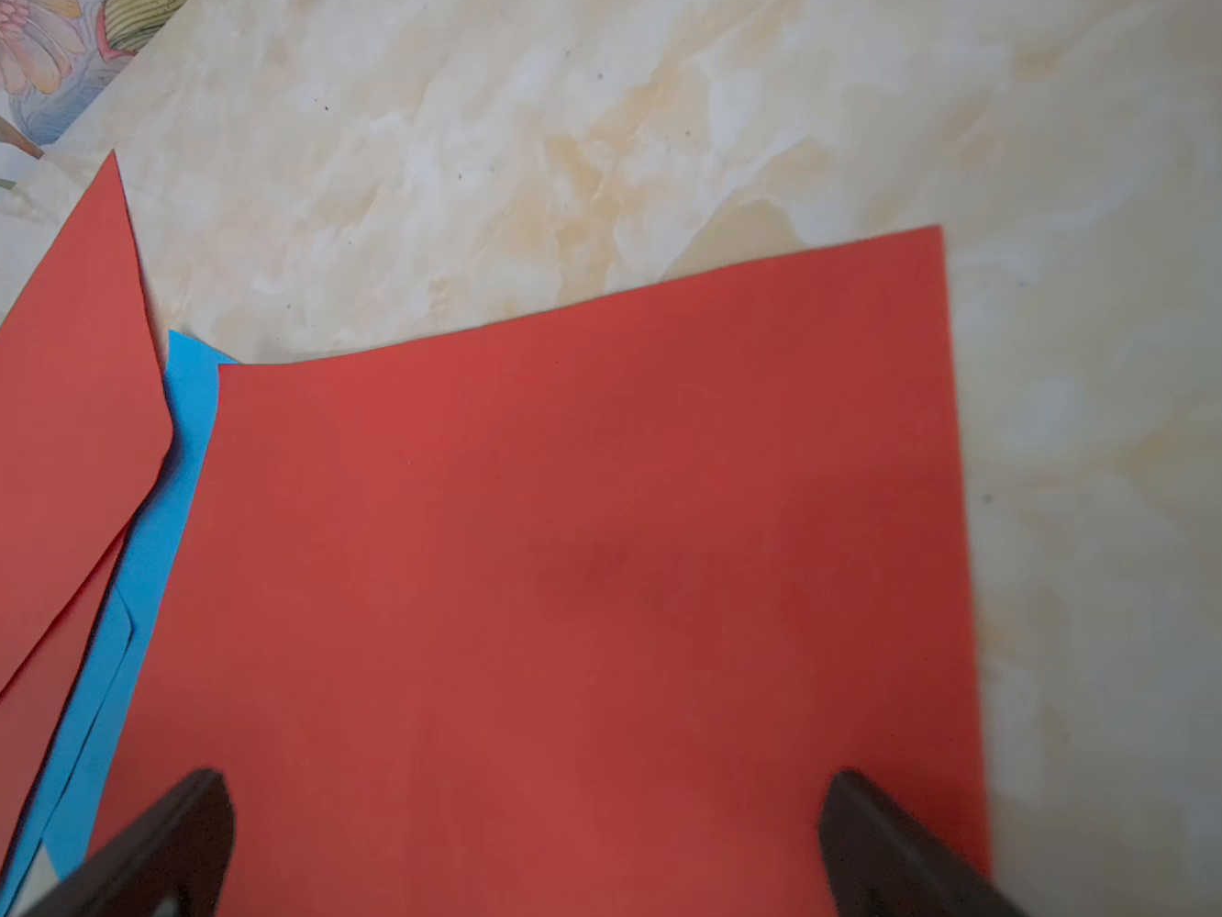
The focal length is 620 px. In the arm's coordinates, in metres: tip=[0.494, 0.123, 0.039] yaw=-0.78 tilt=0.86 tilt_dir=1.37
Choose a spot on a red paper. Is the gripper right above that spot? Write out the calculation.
Red paper: pixel (567, 587)
Where the gripper would land: (597, 790)
Error right in the picture ≈ -0.006 m
Error up in the picture ≈ 0.035 m
Picture right, in the arm's axes = (cos(yaw), sin(yaw)) = (cos(-0.78), sin(-0.78)) = (0.711, -0.703)
Picture up, in the arm's axes = (-sin(yaw), cos(yaw)) = (0.703, 0.711)
Move = error right × picture right + error up × picture up = -0.006 × (0.711, -0.703) + 0.035 × (0.703, 0.711) = (0.020, 0.029) m
New position = tip + move = (0.494, 0.123) + (0.020, 0.029) = (0.514, 0.152) m
Length of the move = √(0.020² + 0.029²) = 0.035 m
Lined up (within 0.02 m)? 0.035 ≥ 0.02, so no
